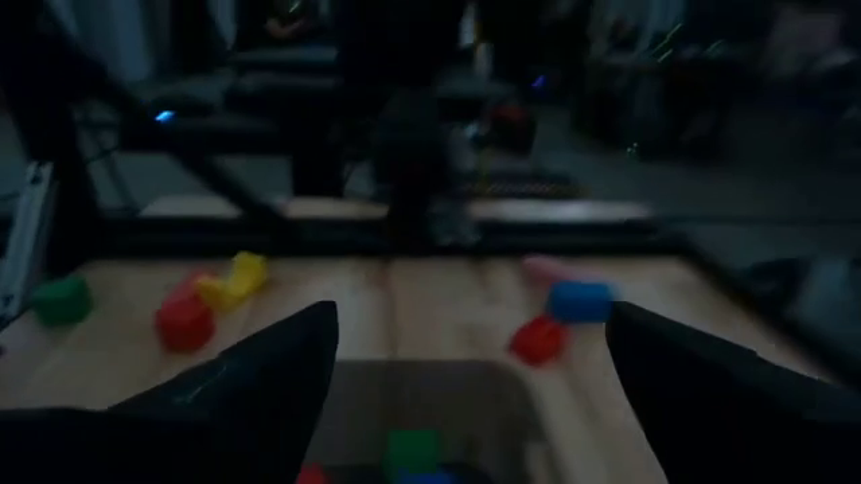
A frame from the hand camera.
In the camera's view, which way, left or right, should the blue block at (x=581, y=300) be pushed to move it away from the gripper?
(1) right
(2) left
(1)
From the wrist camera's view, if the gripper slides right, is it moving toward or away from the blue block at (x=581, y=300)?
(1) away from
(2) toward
(2)
